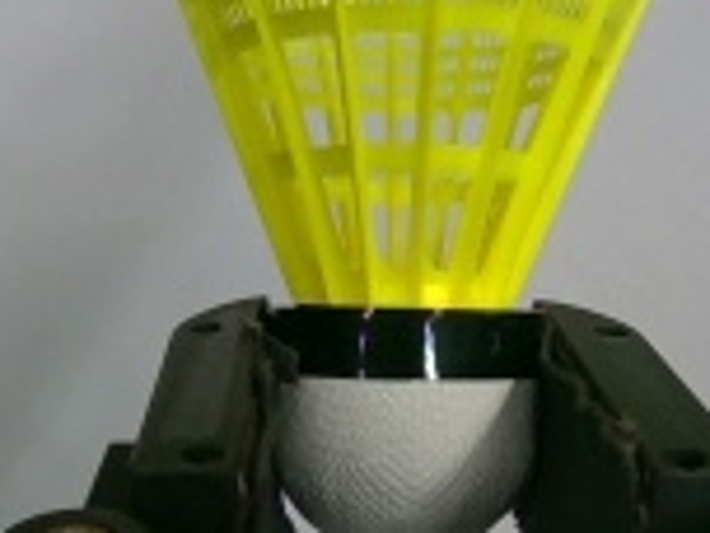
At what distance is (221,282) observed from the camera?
0.30 metres

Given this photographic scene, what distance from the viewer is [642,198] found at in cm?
32.7

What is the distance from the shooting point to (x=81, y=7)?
1.069ft

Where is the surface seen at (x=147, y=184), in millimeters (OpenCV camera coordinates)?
(-63, -24, 308)

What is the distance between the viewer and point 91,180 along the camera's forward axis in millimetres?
306

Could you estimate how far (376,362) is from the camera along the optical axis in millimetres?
92

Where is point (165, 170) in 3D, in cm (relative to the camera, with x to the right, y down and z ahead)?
(-5.8, -2.9, 31.0)

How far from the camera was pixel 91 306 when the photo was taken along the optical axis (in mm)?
292

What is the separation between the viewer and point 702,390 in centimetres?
30.7

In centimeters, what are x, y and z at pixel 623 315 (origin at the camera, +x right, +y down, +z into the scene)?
(8.1, 1.5, 31.2)

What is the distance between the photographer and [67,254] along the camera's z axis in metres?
0.30

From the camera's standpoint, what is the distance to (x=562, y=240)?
31.8 cm
